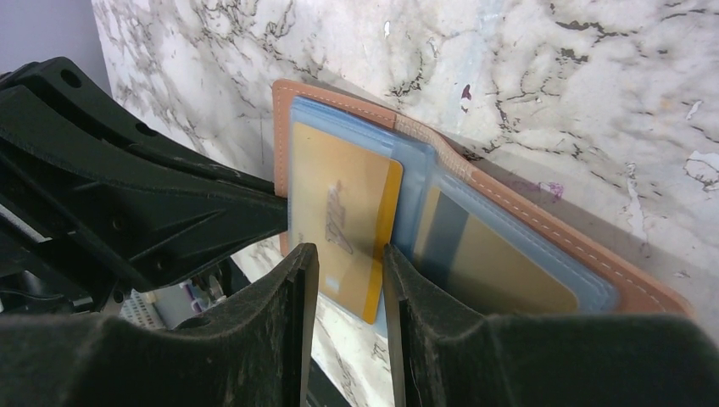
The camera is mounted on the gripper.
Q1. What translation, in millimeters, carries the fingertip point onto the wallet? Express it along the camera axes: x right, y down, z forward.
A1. [43, -7, -34]

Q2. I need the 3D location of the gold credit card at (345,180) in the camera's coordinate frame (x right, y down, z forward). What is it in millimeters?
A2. [-6, -10, 149]

